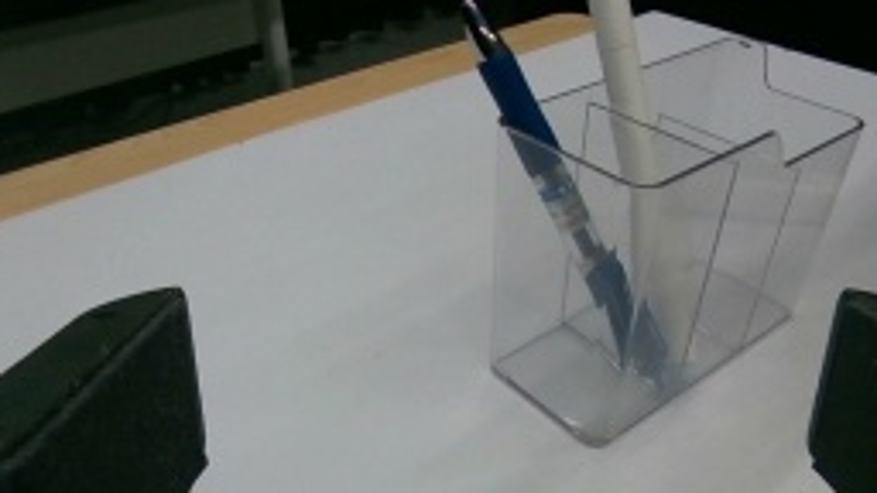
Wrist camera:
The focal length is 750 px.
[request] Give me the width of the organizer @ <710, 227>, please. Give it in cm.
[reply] Maybe 14.9 cm.
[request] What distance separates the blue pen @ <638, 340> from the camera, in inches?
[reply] I'd estimate 9.3 in.
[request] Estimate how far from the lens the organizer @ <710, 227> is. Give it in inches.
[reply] Estimated at 8.9 in.
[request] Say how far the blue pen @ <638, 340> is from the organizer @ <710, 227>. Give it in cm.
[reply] ~4.1 cm
